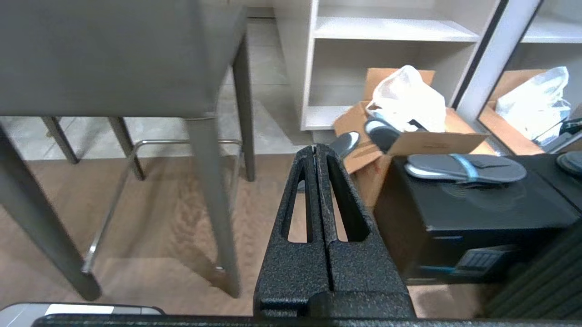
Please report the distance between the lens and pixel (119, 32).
around 311 millimeters
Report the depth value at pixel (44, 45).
around 314 millimeters
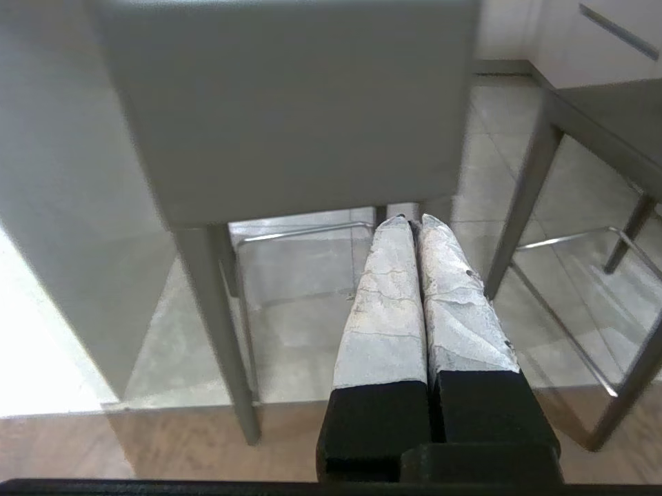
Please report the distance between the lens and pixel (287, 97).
around 462 millimeters
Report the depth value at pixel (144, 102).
around 446 millimeters
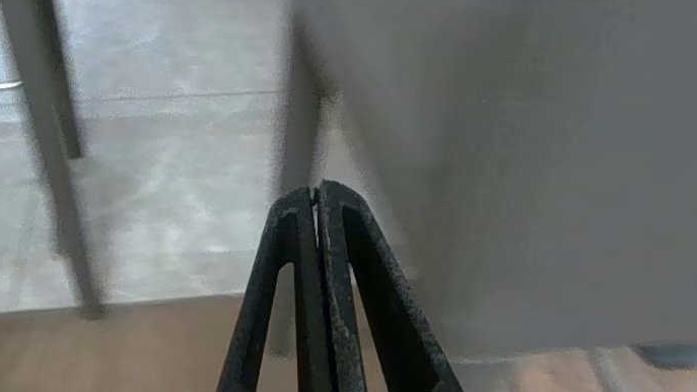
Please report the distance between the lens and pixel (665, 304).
around 269 millimeters
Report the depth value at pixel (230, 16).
around 1724 millimeters
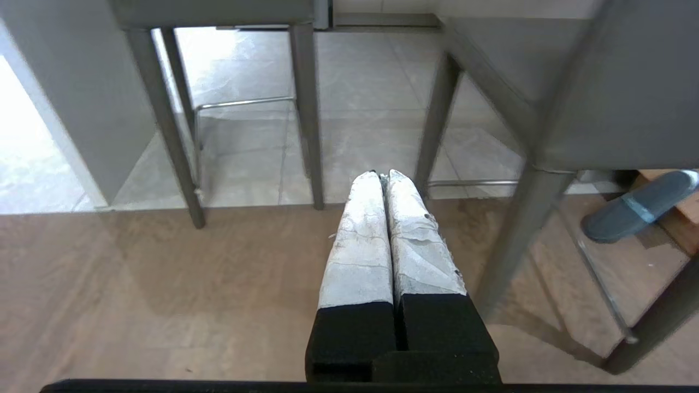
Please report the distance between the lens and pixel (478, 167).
around 1247 millimeters
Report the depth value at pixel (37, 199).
around 1051 millimeters
